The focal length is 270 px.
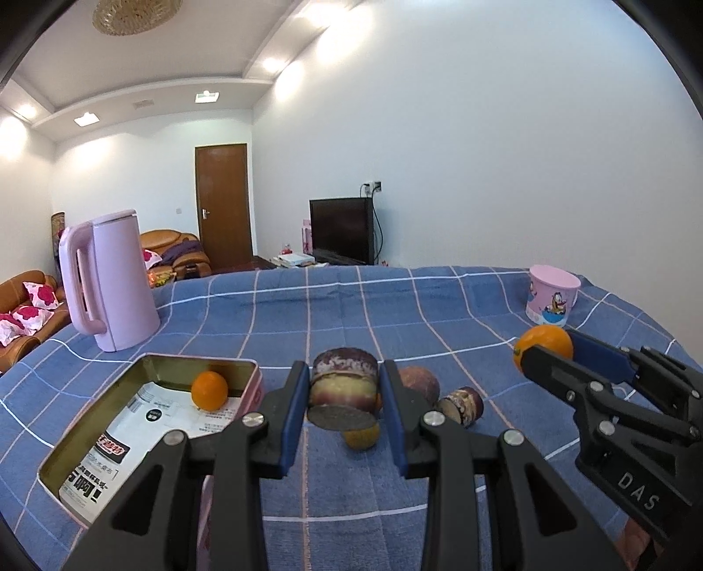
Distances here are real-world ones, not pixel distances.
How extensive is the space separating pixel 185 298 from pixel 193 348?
0.484 feet

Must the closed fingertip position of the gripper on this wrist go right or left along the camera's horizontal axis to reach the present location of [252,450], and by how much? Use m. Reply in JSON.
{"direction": "left", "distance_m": 0.027}

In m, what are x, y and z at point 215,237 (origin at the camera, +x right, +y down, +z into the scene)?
(-2.042, -1.002, 3.842)

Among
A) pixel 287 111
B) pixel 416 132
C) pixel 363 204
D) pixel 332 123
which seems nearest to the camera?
pixel 416 132

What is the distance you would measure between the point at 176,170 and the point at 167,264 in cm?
162.1

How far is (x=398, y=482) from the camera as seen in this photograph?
15.6 cm

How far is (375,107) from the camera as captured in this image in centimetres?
146.1

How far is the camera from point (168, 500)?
40mm

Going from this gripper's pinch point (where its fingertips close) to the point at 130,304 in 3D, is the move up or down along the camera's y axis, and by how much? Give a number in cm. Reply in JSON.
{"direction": "up", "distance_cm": 2.9}

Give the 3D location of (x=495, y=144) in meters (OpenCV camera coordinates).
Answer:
(0.690, -0.711, 0.932)

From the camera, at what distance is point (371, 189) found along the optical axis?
1.695 meters

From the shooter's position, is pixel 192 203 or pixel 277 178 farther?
pixel 192 203

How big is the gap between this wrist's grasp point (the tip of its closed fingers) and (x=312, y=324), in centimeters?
26.7

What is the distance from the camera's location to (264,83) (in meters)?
2.659

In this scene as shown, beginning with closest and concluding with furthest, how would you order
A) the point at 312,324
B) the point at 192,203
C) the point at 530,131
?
the point at 312,324, the point at 530,131, the point at 192,203

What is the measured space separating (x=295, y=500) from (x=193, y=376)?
0.167 meters

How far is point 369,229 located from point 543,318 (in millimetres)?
1370

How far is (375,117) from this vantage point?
58.72 inches

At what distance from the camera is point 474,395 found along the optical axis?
0.195m

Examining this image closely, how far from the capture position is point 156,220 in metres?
3.176

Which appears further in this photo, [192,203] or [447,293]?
[192,203]

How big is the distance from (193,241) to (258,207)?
1205 millimetres

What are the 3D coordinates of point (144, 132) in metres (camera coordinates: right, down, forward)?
(-3.042, -2.559, 2.618)

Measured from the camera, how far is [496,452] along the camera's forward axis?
0.063 metres

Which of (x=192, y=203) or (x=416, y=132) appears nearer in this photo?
(x=416, y=132)

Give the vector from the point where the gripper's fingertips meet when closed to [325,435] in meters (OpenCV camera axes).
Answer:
(-0.015, 0.077, 0.071)

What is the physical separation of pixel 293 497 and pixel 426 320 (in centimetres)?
31.9
